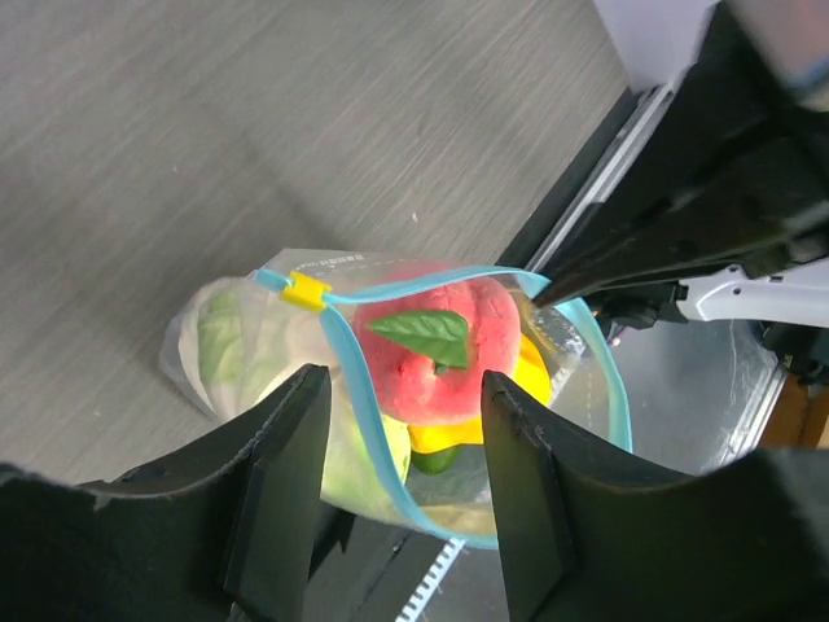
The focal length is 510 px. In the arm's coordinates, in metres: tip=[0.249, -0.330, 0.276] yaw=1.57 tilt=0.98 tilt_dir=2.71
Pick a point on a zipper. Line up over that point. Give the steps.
Zipper: at (352, 373)
Where the gripper would land: (365, 367)
Offset right in the image ≈ -0.004 m
Offset up in the image ≈ -0.002 m
Image right, in the arm's axes = (cos(yaw), sin(yaw)) = (cos(1.57), sin(1.57)) = (0.001, 1.000)
Image up, in the arm's axes = (-sin(yaw), cos(yaw)) = (-1.000, 0.001)
Move = offset right × image right + offset up × image up = -0.004 × (0.001, 1.000) + (-0.002) × (-1.000, 0.001) = (0.002, -0.004) m
New position = tip + move = (0.249, -0.330) + (0.002, -0.004) = (0.251, -0.334) m
Distance to move = √(0.002² + (-0.004)²) = 0.004 m
Lined up to begin with (within 0.02 m)? 0.004 < 0.02, so yes
